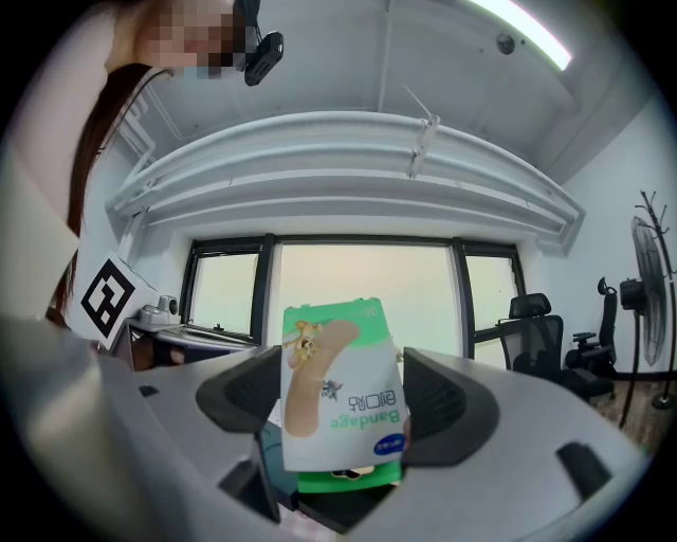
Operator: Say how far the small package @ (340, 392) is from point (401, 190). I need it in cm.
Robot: 131.5 cm
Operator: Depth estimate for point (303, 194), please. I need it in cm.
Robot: 112.0 cm
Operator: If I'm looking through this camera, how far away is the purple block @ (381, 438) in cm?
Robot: not in view
